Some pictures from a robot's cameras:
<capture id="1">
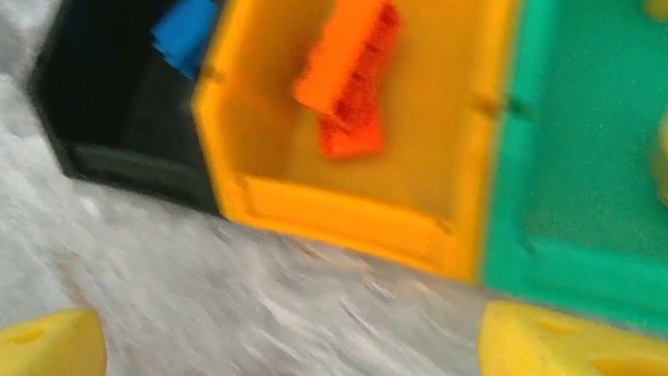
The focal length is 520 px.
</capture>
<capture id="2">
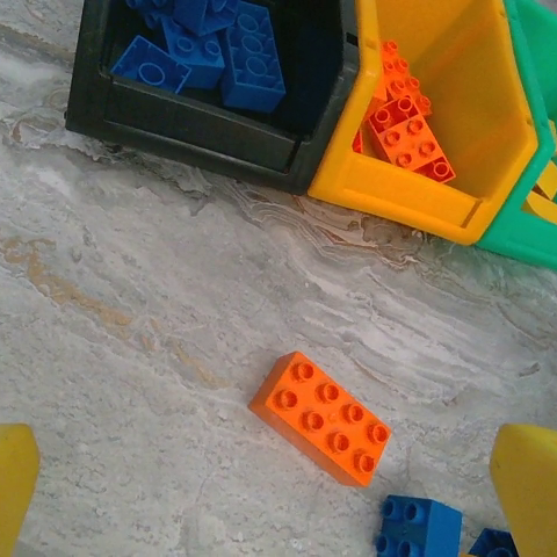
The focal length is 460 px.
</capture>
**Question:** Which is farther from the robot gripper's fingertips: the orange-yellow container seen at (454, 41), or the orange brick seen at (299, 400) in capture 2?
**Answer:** orange-yellow container

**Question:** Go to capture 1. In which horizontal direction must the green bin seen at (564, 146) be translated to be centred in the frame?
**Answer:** left

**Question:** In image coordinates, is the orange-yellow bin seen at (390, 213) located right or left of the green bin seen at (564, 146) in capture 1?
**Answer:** left

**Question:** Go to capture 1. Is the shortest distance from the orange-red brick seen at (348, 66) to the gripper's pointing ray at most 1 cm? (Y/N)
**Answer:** N

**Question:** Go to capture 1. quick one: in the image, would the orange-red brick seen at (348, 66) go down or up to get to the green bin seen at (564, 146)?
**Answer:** down

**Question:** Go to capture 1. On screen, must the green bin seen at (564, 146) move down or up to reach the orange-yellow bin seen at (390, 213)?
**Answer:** down

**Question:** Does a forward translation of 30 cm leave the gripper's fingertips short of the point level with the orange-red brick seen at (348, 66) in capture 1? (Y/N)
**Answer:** N

